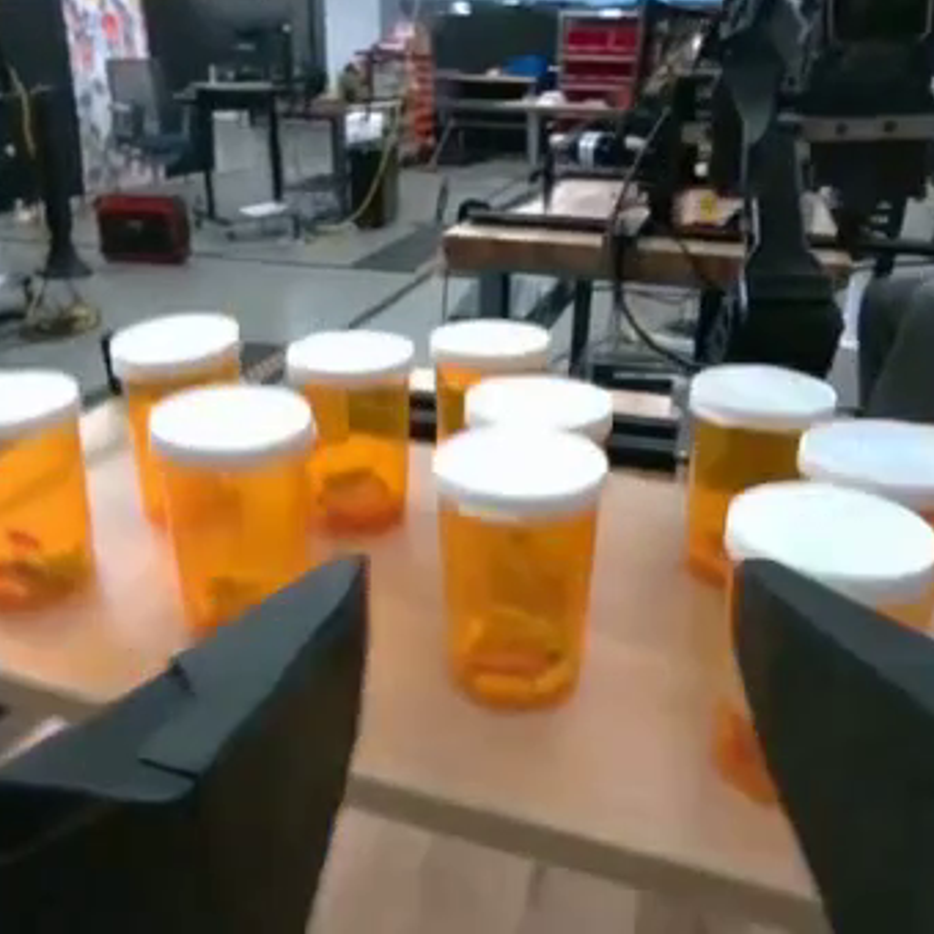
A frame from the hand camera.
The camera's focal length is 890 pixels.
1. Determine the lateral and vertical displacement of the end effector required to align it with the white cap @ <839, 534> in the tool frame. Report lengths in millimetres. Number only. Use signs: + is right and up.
(67, -29)
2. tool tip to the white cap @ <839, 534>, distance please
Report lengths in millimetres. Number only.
108
